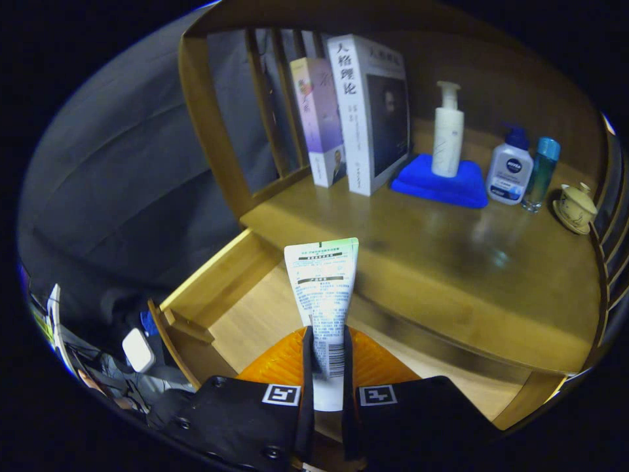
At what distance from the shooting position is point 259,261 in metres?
0.328

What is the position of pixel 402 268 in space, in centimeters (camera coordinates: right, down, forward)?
(8.2, 3.4, 18.6)

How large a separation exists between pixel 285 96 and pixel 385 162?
190 mm

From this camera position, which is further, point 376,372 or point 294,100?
point 294,100

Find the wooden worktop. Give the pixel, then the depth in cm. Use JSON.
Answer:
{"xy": [432, 255], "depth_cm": 18.8}

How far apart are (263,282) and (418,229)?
0.252m

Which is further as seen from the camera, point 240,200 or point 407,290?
point 240,200

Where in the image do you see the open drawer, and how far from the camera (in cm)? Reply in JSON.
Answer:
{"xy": [248, 307], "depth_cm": 30.7}

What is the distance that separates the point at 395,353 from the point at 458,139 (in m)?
0.340

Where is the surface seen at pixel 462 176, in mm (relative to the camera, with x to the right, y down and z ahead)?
(214, -104, 250)

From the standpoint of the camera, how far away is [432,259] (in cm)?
18.4

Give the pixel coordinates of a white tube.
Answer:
(322, 295)

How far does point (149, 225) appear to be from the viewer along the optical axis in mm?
616

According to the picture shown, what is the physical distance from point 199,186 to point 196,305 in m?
0.618

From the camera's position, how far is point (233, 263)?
292 millimetres

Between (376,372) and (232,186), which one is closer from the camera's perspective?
(376,372)

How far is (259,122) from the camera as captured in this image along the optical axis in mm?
659

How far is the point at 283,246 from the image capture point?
24.4 cm

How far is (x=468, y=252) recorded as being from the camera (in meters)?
0.179

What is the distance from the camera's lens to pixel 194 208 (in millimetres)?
735
